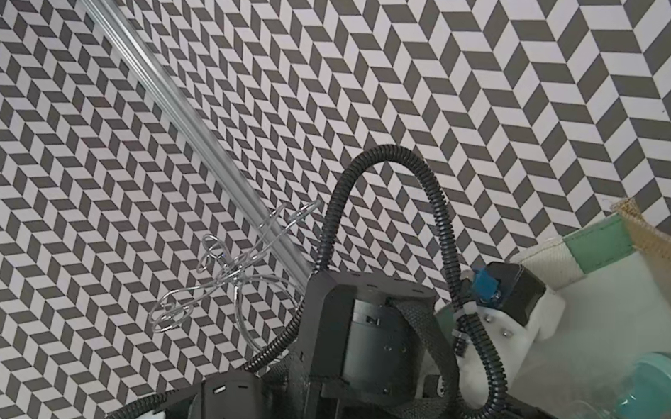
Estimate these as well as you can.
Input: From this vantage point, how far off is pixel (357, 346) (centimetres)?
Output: Pixel (357, 346) sits about 25.5 cm away.
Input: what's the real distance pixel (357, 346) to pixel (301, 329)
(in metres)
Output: Roughly 0.031 m in a straight line.
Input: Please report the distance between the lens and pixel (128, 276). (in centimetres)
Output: 74.2 cm from the camera.
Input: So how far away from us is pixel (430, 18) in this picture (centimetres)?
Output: Around 50.3 cm.
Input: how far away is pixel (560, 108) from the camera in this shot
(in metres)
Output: Roughly 0.487 m from the viewpoint.
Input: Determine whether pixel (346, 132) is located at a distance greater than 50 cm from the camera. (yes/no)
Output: Yes.
